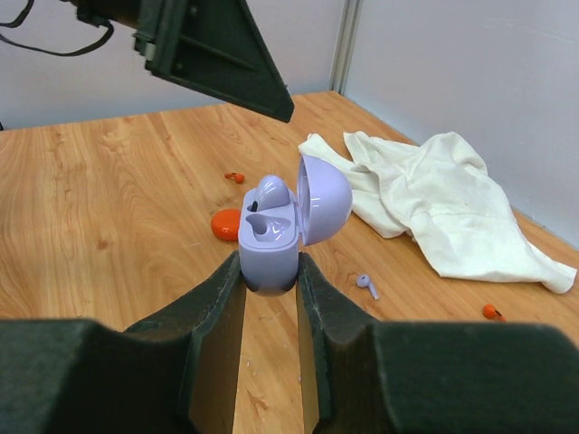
Let me check the distance from pixel (x=103, y=227) to pixel (x=55, y=60). Measure in centimeters. No need to be exact. -> 36 cm.
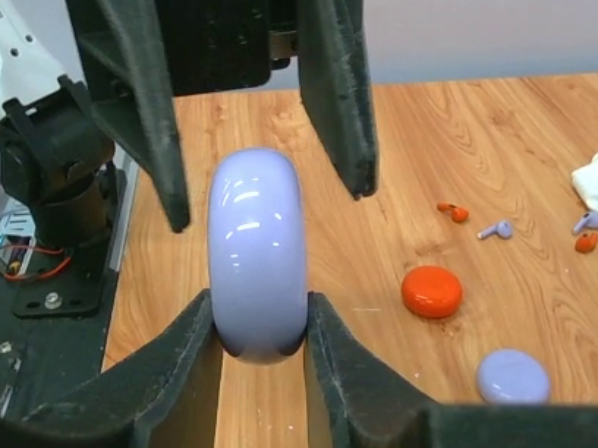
Let me check the distance from pixel (x=197, y=406) to pixel (x=490, y=72). Measure in centimeters. No need to be exact. -> 82 cm.
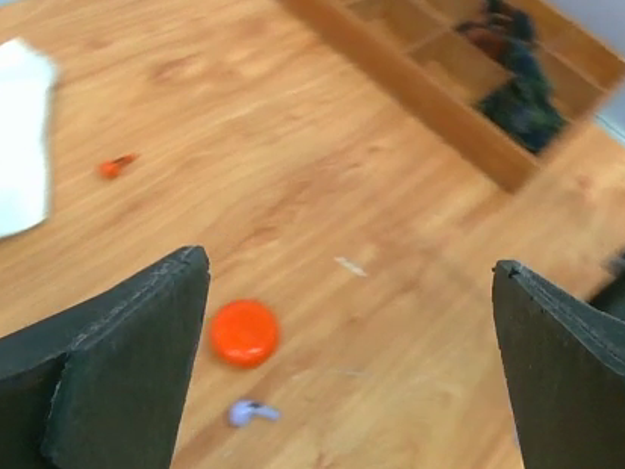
Let me check the distance from pixel (x=289, y=0) to pixel (x=318, y=173). Measure in centimeters. No need to be exact. -> 23 cm.
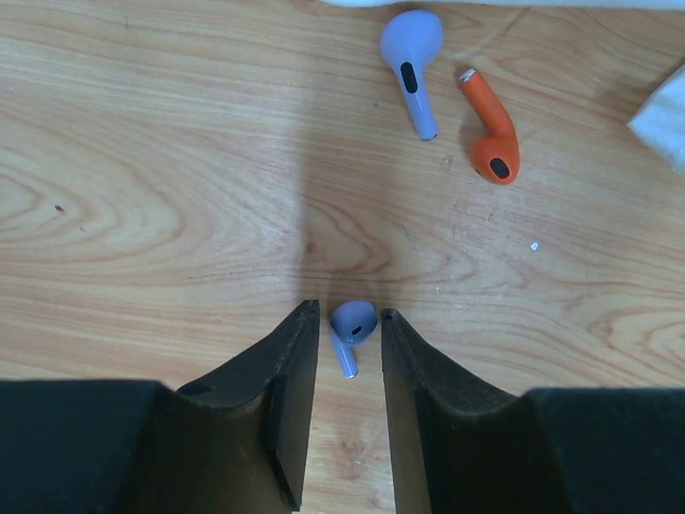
Let me check the distance from pixel (x=522, y=258) to pixel (x=236, y=92). Measure in centimeters. No need to be exact. -> 11 cm.
